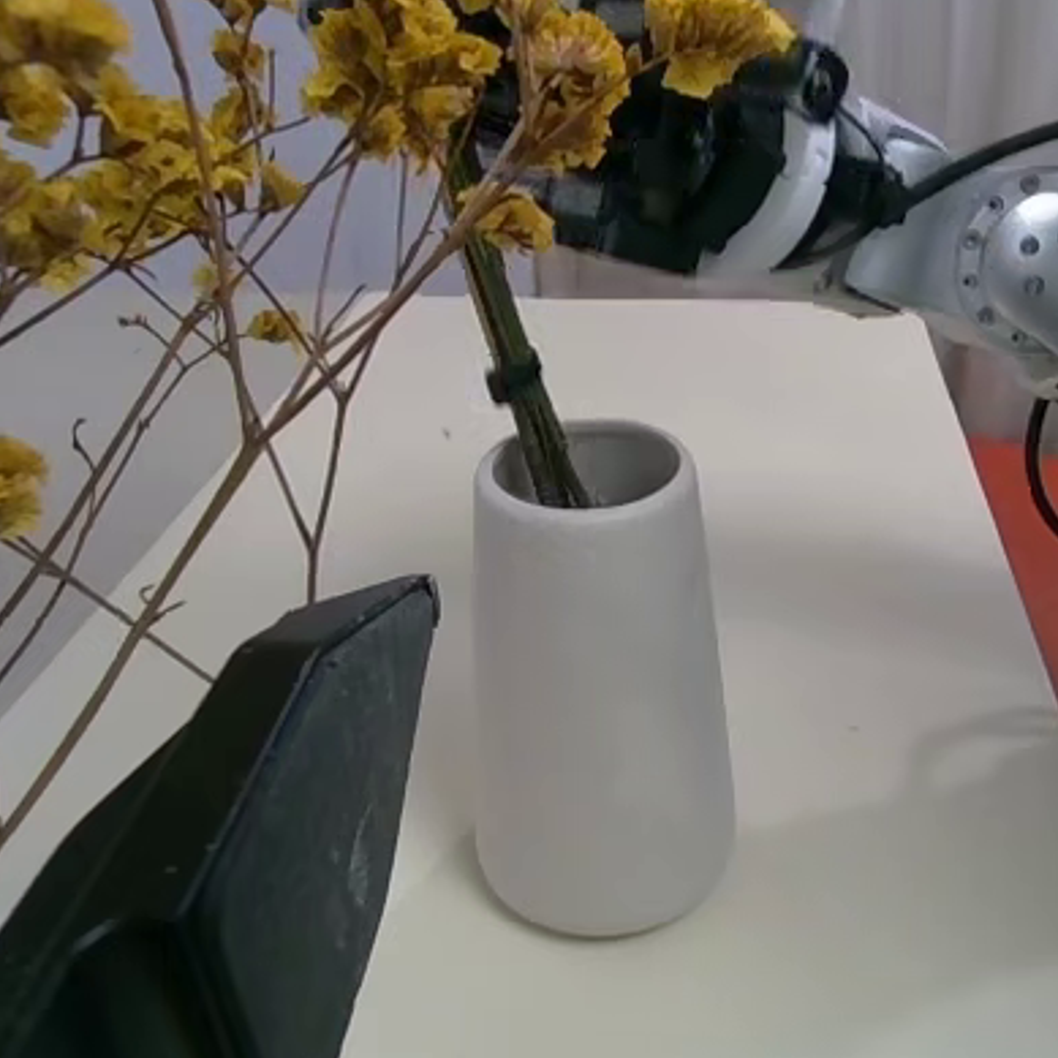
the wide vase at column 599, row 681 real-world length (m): 0.15
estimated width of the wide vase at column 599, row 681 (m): 0.07
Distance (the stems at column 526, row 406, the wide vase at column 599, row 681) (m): 0.07
